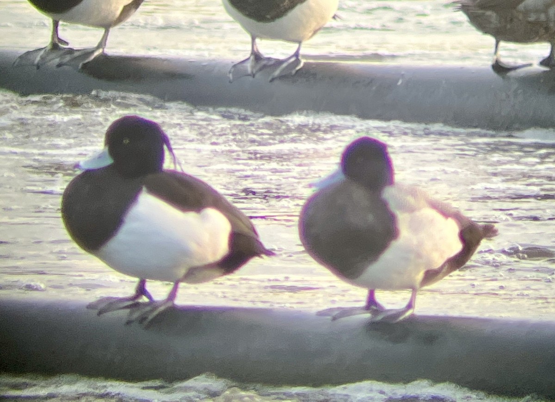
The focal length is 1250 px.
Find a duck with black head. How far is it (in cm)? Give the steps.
Position in the image: (153, 219)
Edge pixels: (86, 161), (219, 275)
Apparent size = √((219 - 86)² + (275 - 161)²) = 175 px
True size ≈ 22.0 cm
Distance = focal length × true size / apparent size = 1250 × 22.0 / 175 = 157.1 cm
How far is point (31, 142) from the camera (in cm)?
173.0
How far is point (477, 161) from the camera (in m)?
1.686
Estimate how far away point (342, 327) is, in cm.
160.6
